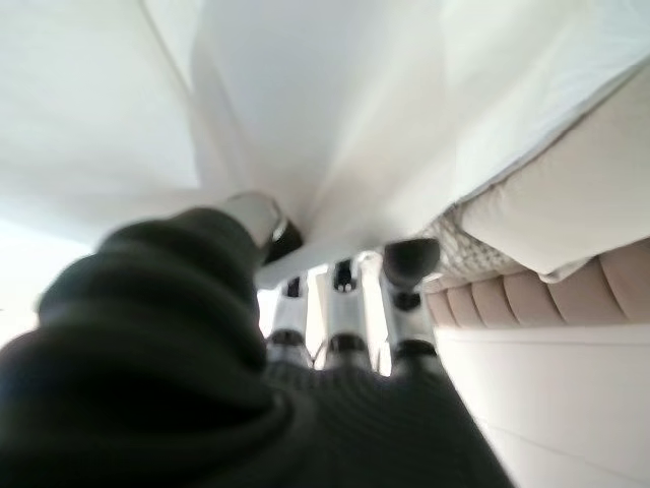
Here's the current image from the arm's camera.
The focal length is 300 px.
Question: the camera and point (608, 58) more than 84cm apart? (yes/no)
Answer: no

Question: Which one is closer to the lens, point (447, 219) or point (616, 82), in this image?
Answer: point (616, 82)

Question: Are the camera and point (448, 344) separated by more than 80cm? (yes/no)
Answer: yes

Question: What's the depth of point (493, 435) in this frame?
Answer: around 144.9cm

